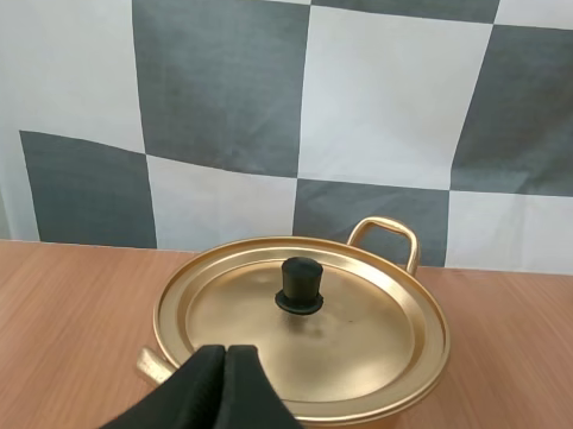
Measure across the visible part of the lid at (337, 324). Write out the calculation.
Physical size: about 16.4 cm
Opposite edges: (165, 355), (438, 306)
Size in pixels = sqrt((438 - 165)^2 + (355 - 306)^2) = 277 px
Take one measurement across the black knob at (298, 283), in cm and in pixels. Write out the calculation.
Physical size: about 3.3 cm
Opposite edges: (298, 257), (298, 314)
Size in pixels = 314 - 257 = 57 px
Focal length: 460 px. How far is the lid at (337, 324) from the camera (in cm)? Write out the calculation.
Distance from the camera = focal length * physical size / size in pixels = 460 * 16.4 / 277 = 27.2 cm
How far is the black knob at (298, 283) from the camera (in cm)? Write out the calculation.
Distance from the camera = focal length * physical size / size in pixels = 460 * 3.3 / 57 = 26.6 cm
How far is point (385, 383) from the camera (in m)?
0.229
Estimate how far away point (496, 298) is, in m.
0.426
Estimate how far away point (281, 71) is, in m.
0.426
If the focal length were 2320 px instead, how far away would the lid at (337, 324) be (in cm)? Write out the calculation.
Distance from the camera = focal length * physical size / size in pixels = 2320 * 16.4 / 277 = 137.4 cm
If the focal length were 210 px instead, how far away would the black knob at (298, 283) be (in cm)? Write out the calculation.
Distance from the camera = focal length * physical size / size in pixels = 210 * 3.3 / 57 = 12.2 cm
